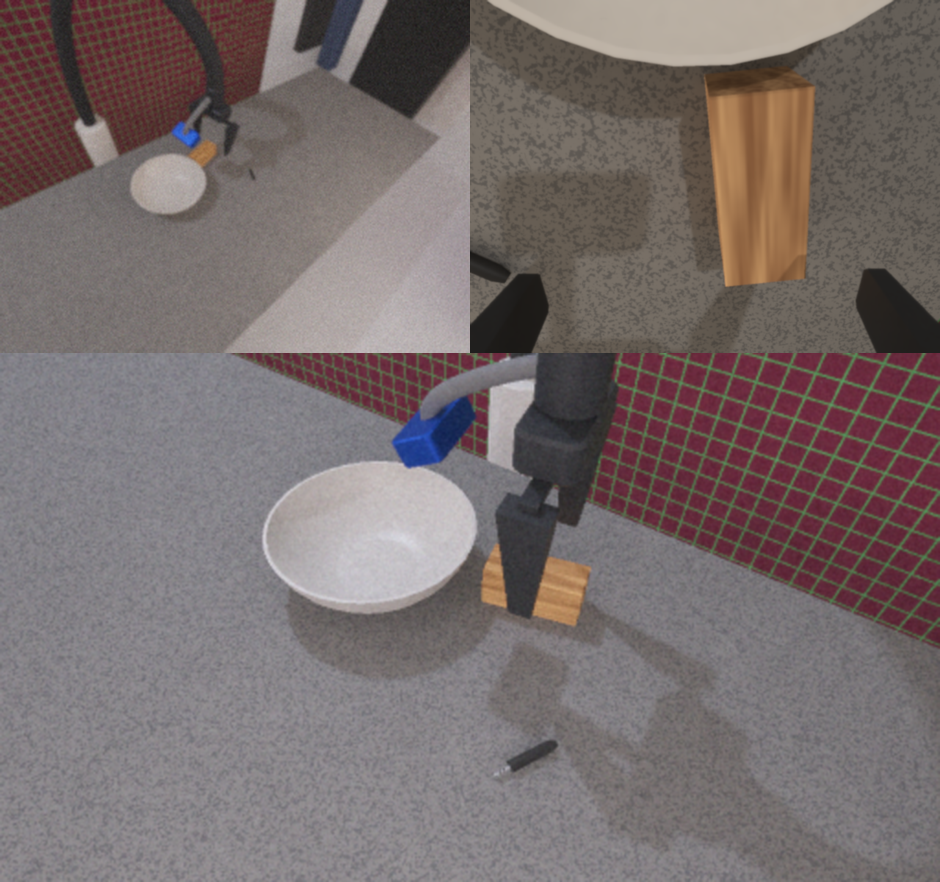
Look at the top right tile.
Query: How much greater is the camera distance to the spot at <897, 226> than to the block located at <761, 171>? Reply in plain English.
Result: The depth of the spot at <897, 226> exceeds that of the block located at <761, 171> by 6.8 centimeters.
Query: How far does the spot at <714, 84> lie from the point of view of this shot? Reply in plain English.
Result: Seen from the camera, the spot at <714, 84> lies at a depth of 14.2 centimeters.
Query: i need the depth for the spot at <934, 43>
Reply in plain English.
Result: The distance from the camera to the spot at <934, 43> is 16.0 centimeters.
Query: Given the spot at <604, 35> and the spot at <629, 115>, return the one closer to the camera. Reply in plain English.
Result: In this photo, of the spot at <604, 35> and the spot at <629, 115>, the one closer to the camera is the spot at <604, 35>.
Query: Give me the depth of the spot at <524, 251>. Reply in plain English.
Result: As far as I can tell, the spot at <524, 251> is 20.3 centimeters from the camera.
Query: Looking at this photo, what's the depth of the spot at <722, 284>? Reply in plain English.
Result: The distance from the camera to the spot at <722, 284> comes out to 22.1 centimeters.
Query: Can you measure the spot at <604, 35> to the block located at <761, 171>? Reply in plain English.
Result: Straight-line distance, the spot at <604, 35> to the block located at <761, 171>: 7.4 centimeters.
